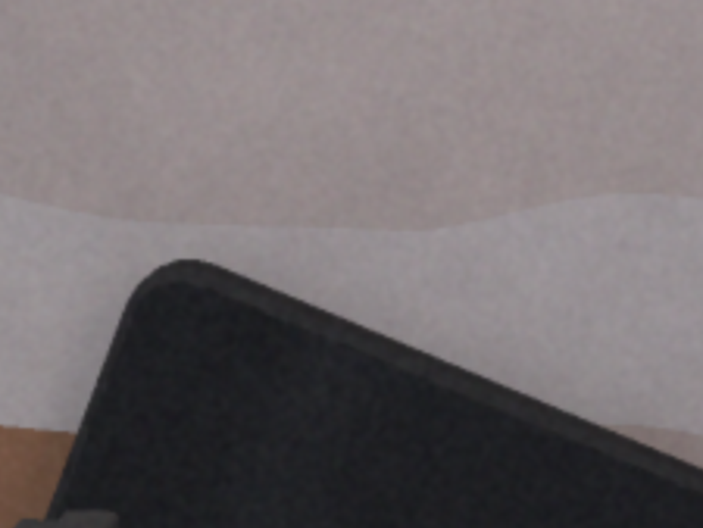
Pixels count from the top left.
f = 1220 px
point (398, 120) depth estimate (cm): 19
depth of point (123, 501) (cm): 21
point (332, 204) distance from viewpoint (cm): 20
